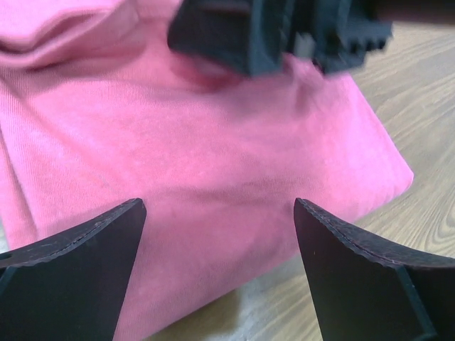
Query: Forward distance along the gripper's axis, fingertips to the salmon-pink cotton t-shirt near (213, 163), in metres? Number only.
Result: 0.030
